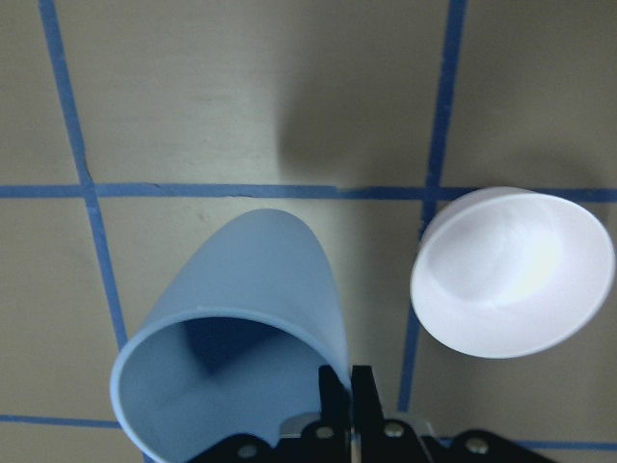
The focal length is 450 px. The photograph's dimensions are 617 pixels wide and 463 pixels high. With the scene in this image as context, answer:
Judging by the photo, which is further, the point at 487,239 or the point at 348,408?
the point at 487,239

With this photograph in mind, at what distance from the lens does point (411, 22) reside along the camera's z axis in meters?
0.256

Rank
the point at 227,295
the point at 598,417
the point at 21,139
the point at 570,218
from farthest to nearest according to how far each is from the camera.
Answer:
1. the point at 598,417
2. the point at 21,139
3. the point at 570,218
4. the point at 227,295

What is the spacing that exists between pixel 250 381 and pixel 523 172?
0.217 meters

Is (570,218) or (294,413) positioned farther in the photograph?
(570,218)

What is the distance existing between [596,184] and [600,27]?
0.096 meters

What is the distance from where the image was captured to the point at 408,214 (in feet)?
1.009

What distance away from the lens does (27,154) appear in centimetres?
30.8

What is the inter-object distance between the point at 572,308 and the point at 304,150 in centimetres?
20.2

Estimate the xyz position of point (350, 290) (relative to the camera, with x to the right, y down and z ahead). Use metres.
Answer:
(0.030, 0.043, 0.338)

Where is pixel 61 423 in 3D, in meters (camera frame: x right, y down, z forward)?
(-0.238, 0.182, 0.424)

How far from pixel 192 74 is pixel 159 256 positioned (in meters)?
0.136

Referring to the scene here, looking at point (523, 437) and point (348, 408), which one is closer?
point (348, 408)

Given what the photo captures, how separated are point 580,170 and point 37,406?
1.617 feet

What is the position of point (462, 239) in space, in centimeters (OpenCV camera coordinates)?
(10.5, 0.4, 31.0)

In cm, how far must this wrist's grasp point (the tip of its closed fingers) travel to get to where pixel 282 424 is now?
4.1

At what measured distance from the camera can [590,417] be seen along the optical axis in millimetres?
377

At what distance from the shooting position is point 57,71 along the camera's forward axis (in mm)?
282

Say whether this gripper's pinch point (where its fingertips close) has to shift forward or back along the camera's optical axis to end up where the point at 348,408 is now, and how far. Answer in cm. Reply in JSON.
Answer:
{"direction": "back", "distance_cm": 2.9}

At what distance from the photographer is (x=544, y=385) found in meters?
0.365

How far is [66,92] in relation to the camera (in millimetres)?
287

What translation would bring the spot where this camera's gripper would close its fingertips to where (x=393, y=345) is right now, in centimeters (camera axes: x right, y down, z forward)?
(5.4, 3.3, 19.8)

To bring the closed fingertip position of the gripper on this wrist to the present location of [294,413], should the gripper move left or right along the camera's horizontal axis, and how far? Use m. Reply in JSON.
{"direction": "left", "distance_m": 0.019}

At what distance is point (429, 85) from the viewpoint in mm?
270

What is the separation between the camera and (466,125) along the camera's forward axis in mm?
279

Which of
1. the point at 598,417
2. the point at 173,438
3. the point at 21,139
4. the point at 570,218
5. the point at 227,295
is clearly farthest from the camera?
the point at 598,417

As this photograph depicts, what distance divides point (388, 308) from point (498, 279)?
8.2cm
